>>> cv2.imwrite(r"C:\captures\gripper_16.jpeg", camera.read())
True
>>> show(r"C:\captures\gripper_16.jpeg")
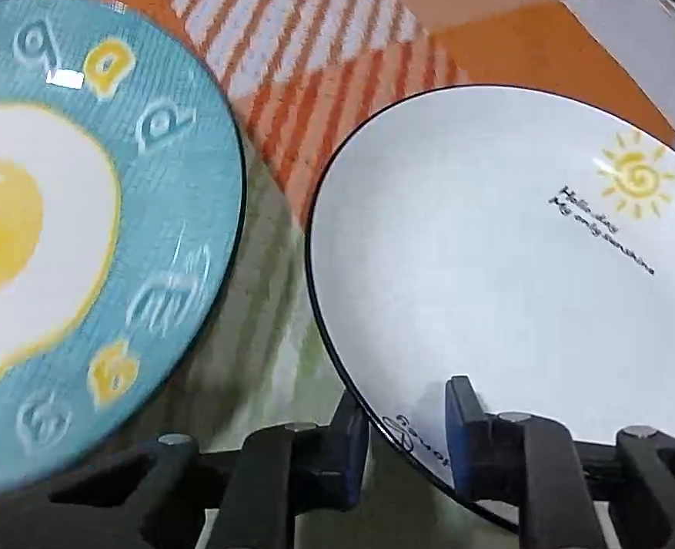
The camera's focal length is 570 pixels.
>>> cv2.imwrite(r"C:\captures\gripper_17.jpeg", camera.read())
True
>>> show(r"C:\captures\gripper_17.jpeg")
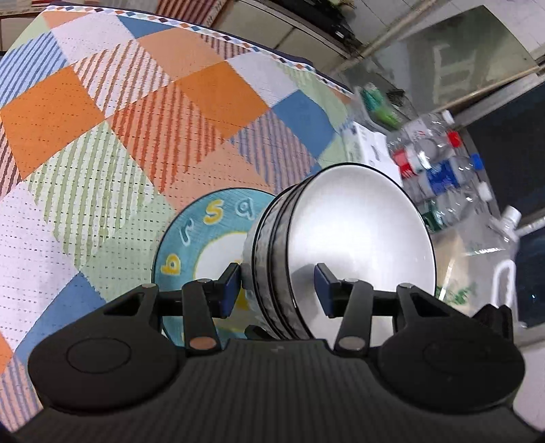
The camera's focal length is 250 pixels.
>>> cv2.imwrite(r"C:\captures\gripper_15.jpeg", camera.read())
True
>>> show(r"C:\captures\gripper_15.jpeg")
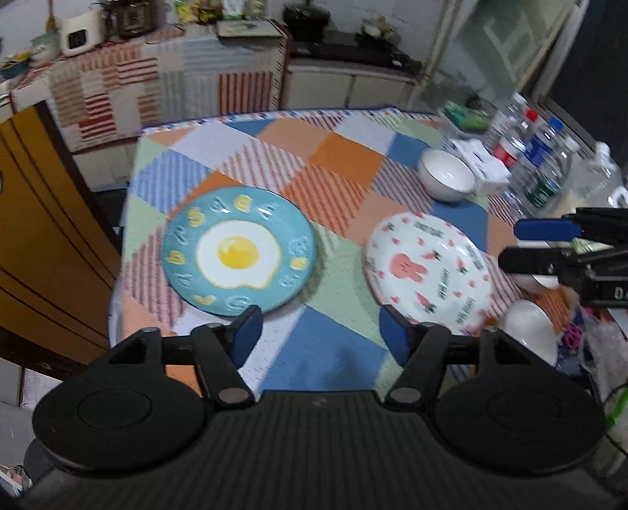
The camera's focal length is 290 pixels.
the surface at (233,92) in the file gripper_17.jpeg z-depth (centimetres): 37
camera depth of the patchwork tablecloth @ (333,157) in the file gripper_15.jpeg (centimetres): 53
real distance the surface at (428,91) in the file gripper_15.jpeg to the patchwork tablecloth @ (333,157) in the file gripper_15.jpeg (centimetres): 102
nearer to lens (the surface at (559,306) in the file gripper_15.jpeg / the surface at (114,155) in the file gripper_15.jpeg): surface at (559,306) in the file gripper_15.jpeg
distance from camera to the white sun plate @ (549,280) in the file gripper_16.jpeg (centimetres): 18
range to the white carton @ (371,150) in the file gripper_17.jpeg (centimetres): 45
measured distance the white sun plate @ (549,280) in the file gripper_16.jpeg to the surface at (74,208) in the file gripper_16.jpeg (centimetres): 17
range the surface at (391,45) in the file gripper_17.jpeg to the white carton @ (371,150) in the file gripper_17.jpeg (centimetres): 87
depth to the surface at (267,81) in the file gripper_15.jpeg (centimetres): 115
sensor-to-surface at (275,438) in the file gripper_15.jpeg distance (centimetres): 5
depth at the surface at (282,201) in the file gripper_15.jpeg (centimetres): 40
